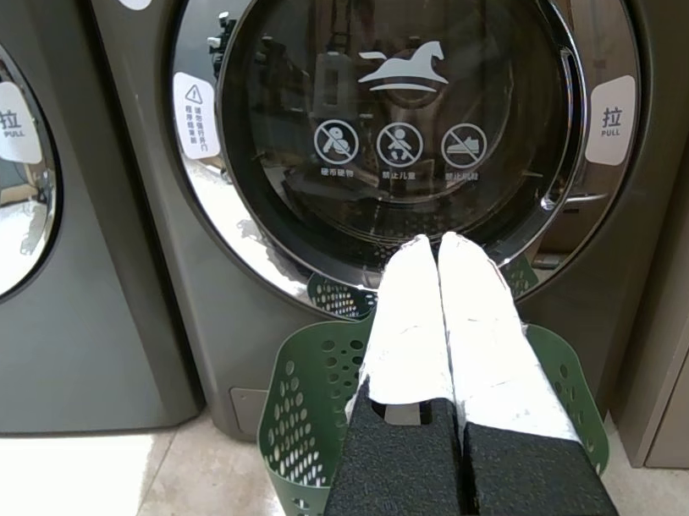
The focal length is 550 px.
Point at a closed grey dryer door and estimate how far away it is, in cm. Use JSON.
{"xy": [397, 129], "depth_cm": 61.8}
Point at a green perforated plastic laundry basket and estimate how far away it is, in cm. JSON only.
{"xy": [294, 408], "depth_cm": 73.9}
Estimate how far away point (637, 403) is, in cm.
86.4
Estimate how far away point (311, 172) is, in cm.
65.0
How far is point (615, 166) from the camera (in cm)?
62.2
